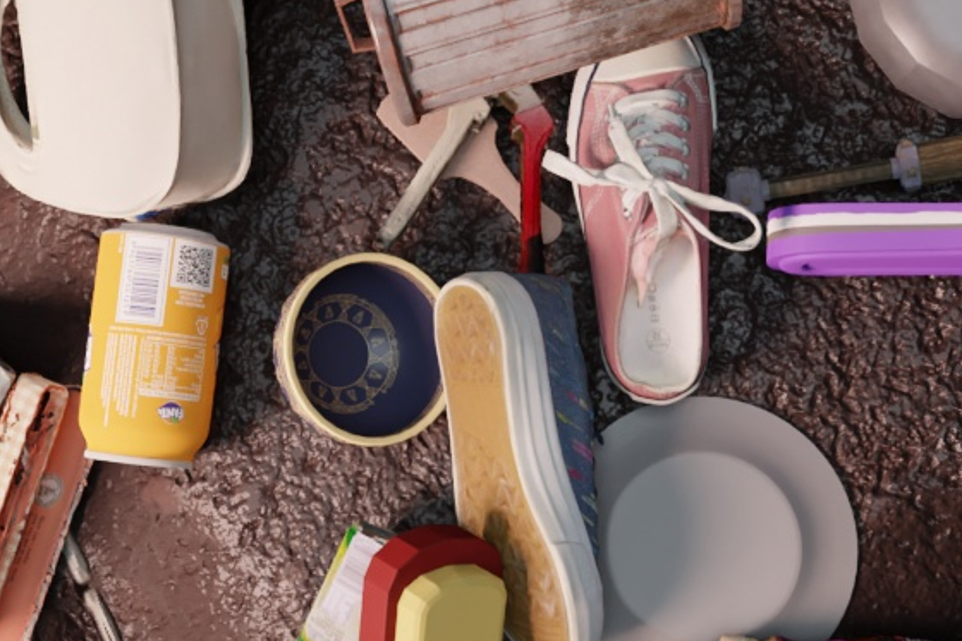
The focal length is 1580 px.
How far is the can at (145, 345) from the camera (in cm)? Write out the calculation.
Opposite edges: (165, 224), (137, 465)
Physical size across the line of sight ≈ 14.8 cm
Size in pixels = √((165 - 137)² + (465 - 224)²) = 243 px
Distance = focal length × physical size / size in pixels = 1580 × 14.8 / 243 = 96.2 cm
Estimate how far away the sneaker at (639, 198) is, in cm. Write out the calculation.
Opposite edges: (587, 67), (690, 394)
Physical size across the line of sight ≈ 19.8 cm
Size in pixels = √((690 - 587)² + (394 - 67)²) = 343 px
Distance = focal length × physical size / size in pixels = 1580 × 19.8 / 343 = 91.2 cm
